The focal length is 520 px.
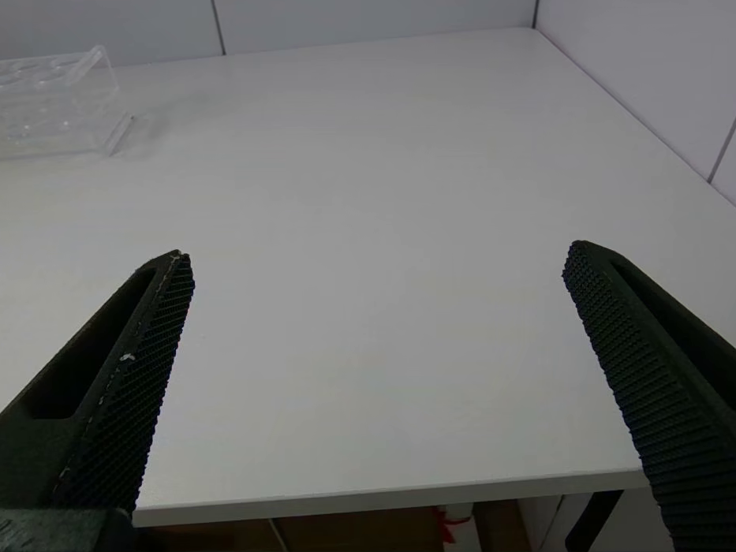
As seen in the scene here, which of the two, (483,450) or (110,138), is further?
(110,138)

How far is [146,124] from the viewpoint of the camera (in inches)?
22.42

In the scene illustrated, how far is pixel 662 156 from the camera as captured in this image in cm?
46.9

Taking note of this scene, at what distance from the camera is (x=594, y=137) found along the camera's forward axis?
50.1 centimetres

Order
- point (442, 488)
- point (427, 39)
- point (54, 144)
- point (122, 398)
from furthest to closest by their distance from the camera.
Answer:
point (427, 39), point (54, 144), point (442, 488), point (122, 398)

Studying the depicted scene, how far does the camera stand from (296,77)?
0.65 meters

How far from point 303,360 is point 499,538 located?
713 mm

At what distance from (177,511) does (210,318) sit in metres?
0.13

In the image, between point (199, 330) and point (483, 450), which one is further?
point (199, 330)

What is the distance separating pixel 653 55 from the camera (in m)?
0.49

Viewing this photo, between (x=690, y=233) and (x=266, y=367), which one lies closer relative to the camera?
(x=266, y=367)

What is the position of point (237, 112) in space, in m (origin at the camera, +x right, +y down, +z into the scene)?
(-0.150, -0.186, 0.580)

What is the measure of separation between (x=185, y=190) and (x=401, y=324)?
25.1 centimetres

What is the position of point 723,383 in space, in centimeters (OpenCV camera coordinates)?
(5.8, 1.8, 8.7)

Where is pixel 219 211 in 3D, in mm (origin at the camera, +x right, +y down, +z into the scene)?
(-125, -54, 427)

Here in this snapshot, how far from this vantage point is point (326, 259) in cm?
37.6

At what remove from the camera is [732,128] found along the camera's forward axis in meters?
0.40

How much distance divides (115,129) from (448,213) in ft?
1.23

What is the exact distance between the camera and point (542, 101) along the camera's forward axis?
565mm

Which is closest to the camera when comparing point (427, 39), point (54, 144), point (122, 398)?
point (122, 398)

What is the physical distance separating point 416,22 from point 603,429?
2.132 feet

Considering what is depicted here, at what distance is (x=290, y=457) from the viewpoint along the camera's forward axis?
0.26 meters

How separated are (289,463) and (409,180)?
276 millimetres
